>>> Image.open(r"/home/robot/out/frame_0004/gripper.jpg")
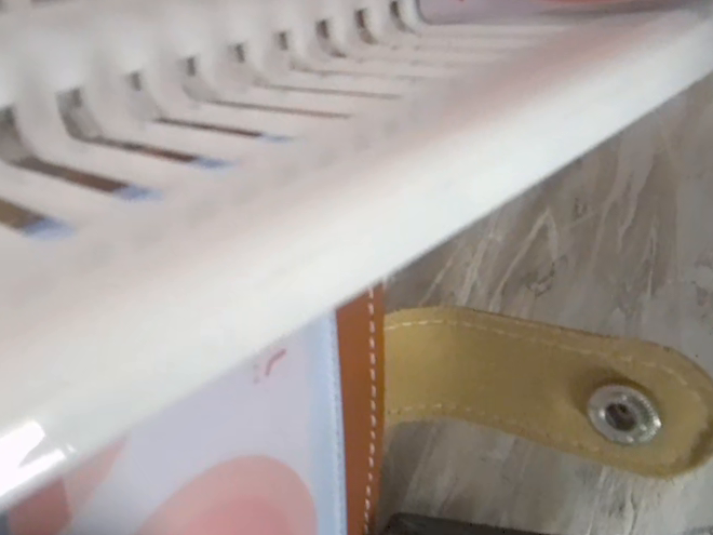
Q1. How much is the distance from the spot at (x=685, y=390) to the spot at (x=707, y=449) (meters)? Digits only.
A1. 0.009

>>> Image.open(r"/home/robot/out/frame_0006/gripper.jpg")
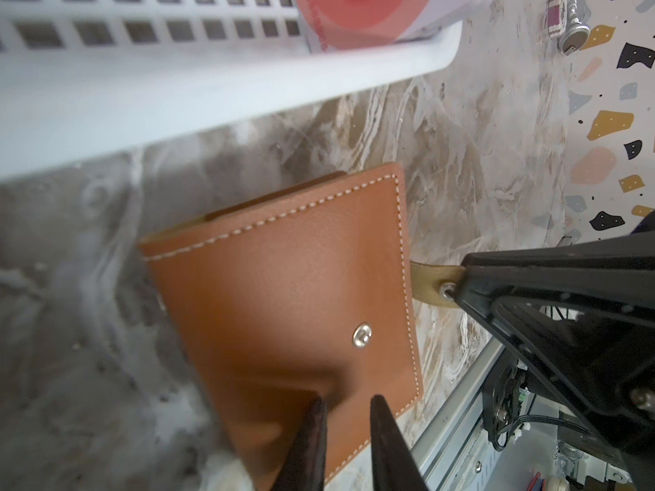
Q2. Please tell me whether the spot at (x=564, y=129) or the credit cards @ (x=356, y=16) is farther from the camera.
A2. spot at (x=564, y=129)

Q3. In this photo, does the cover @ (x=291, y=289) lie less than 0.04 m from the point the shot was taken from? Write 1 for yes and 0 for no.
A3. 0

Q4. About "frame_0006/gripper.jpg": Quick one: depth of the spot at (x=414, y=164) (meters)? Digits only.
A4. 0.155

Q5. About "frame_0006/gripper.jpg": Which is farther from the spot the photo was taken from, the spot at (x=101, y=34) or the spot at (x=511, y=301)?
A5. spot at (x=511, y=301)

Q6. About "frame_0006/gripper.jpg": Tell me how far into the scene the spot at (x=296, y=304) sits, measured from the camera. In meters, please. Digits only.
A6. 0.082

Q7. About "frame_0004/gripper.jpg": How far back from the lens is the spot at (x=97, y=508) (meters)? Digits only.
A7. 0.084

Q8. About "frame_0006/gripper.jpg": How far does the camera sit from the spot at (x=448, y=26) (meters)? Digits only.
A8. 0.087

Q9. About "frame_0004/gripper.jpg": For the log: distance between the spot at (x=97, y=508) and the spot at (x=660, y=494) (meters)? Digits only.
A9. 0.277

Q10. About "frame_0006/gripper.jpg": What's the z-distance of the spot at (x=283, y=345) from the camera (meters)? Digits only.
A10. 0.082

